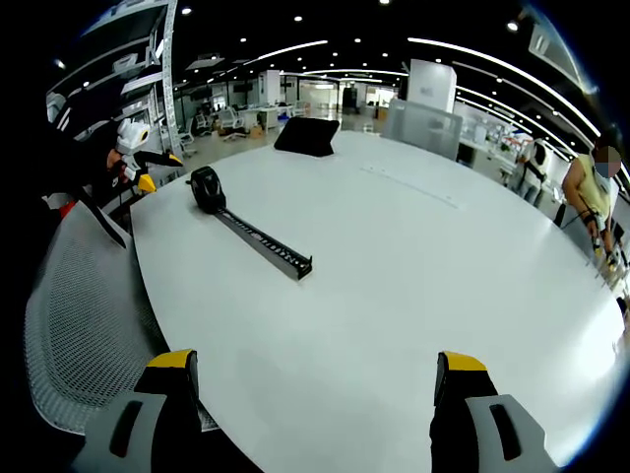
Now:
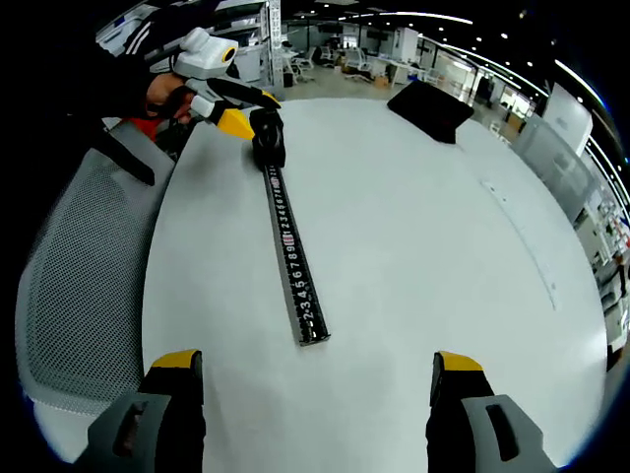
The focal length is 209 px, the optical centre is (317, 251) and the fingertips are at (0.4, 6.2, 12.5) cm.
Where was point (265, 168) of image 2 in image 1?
[215, 211]
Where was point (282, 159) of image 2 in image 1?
[223, 201]
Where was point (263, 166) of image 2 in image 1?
[212, 209]
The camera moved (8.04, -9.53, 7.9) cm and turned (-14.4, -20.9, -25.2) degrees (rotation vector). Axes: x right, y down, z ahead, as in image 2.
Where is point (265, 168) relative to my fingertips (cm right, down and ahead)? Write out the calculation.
Match in image 1: (215, 211)
Lens distortion: too large to triangulate
Estimated depth ≈ 28.0 cm
Right of the camera ≈ -7.6 cm
Down from the camera ≈ -12.0 cm
From the fingertips = (right, down, depth) - fingertips = (-7.6, -12.0, 28.0) - (0.4, 6.2, 12.5) = (-8.0, -18.2, 15.5) cm
Would closing now pinch that exact spot? no
